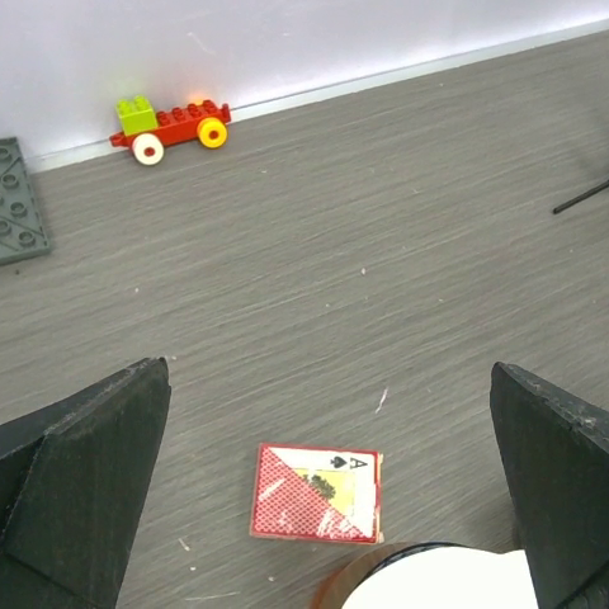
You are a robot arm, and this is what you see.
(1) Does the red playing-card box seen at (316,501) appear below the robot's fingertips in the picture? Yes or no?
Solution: Yes
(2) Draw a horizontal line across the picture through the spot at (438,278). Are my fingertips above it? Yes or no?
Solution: No
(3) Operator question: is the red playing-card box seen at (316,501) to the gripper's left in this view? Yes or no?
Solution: Yes
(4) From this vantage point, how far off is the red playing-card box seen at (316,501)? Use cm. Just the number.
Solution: 39.8
